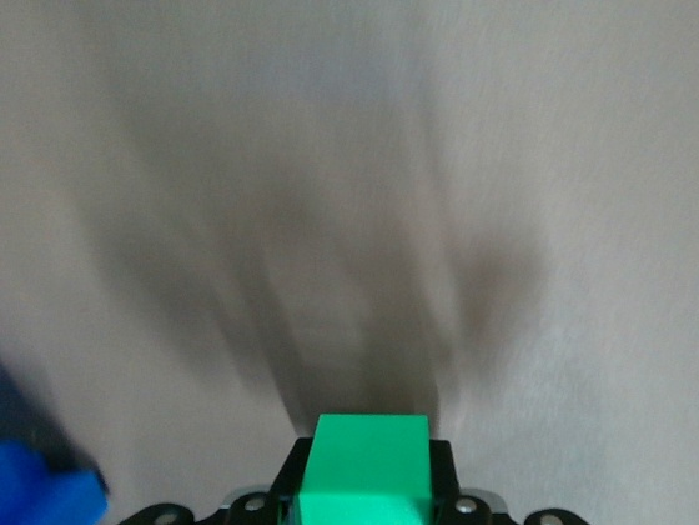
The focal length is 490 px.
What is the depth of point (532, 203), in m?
0.134
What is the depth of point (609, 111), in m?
0.125
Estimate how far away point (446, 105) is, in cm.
12.8
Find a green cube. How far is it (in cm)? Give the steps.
Location: (367, 486)
Edge pixels: (300, 500), (431, 500)
Apparent size = 431 - 300 = 131 px
Physical size ≈ 3.4 cm
Depth = focal length * physical size / apparent size = 490 * 3.4 / 131 = 12.7 cm
